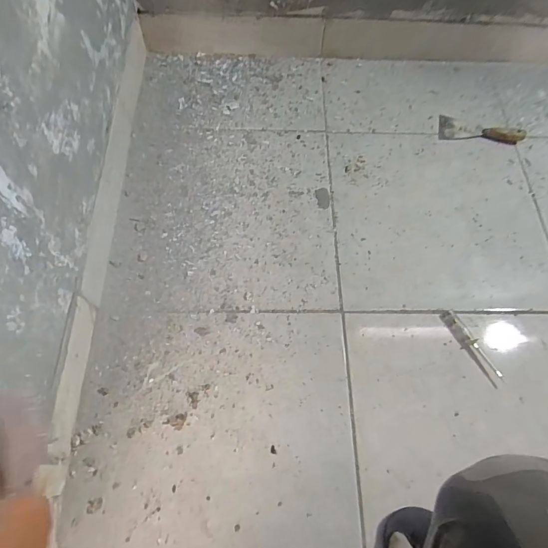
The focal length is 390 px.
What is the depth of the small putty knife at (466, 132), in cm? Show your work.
Edges: (438, 127), (526, 133)
Physical span across the view ≈ 18.5 cm
Span in pixels = √((526 − 438)² + (133 − 127)²) = 88 px
Depth = focal length × physical span / span in pixels = 390 × 18.5 / 88 = 82.0 cm
